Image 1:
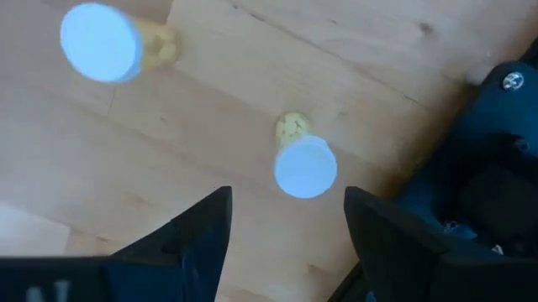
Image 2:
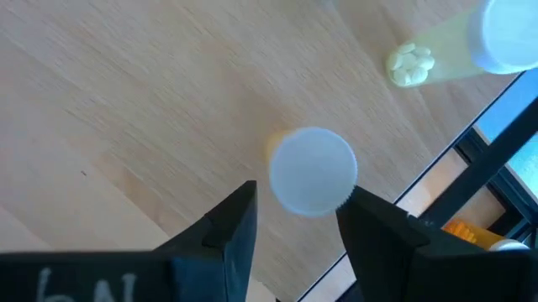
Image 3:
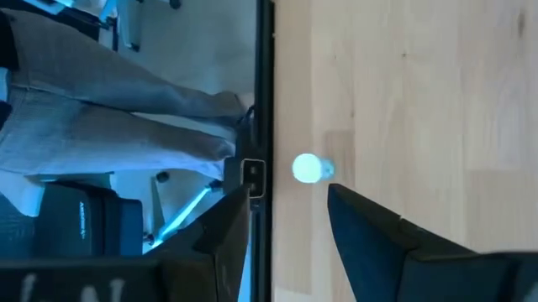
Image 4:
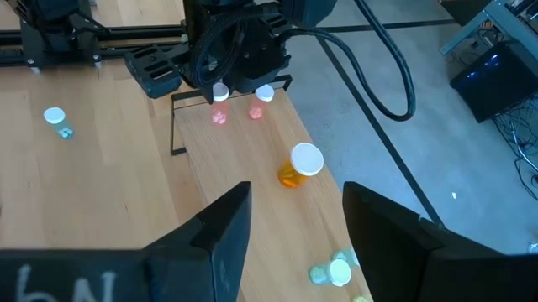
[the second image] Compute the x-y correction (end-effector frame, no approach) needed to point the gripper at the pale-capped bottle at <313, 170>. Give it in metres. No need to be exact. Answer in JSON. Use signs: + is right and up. {"right_m": 0.00, "up_m": 0.02}
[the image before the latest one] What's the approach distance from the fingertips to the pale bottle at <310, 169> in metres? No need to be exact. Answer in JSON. {"value_m": 0.13}
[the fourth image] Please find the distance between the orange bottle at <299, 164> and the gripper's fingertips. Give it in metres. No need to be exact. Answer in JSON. {"value_m": 0.24}
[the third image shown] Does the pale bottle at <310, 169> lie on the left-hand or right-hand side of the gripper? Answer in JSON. {"value": "right"}
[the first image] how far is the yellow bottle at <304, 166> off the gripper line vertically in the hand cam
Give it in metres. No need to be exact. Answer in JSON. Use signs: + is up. {"up_m": 0.01}
